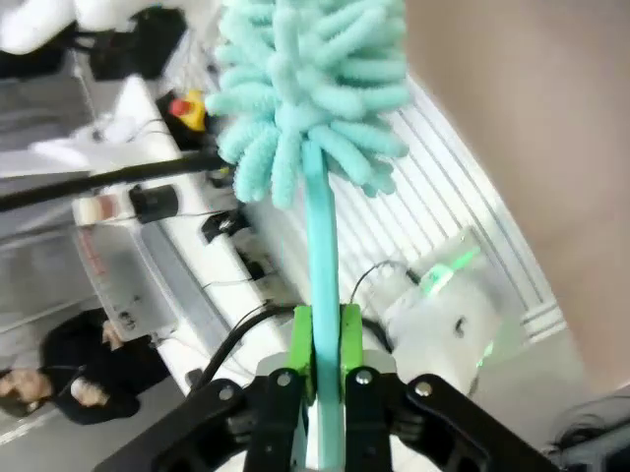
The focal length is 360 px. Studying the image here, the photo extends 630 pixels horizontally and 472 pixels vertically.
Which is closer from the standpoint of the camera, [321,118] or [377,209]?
[321,118]

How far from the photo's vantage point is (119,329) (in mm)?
741

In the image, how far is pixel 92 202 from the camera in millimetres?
875

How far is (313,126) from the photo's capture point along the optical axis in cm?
10.0

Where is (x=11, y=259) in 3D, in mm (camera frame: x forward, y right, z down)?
(2389, -2773, 150)

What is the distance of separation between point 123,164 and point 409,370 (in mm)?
753

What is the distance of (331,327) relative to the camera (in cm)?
11.8

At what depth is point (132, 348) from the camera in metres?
1.288

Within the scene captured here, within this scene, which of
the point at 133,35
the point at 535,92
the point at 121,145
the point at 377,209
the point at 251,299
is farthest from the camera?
the point at 133,35

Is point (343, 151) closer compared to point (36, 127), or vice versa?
point (343, 151)

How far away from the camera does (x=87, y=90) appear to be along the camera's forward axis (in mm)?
3096

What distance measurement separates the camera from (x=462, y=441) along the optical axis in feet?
0.247

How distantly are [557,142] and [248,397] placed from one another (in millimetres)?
398

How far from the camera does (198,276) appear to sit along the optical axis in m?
0.817

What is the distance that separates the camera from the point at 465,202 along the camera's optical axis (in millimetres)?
535

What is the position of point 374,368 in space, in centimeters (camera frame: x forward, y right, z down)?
(10.6, 1.9, 4.0)

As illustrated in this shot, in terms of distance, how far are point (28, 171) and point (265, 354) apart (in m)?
0.613

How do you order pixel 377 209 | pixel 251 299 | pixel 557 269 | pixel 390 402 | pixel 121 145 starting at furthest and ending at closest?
pixel 121 145 → pixel 251 299 → pixel 377 209 → pixel 557 269 → pixel 390 402

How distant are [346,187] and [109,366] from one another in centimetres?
118.2

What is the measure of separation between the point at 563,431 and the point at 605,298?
1.337 m

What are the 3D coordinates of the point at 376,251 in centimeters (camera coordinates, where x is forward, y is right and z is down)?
(65.0, 11.3, 1.6)

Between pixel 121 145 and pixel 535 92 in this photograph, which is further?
pixel 121 145

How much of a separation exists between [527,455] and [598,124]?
1.263ft
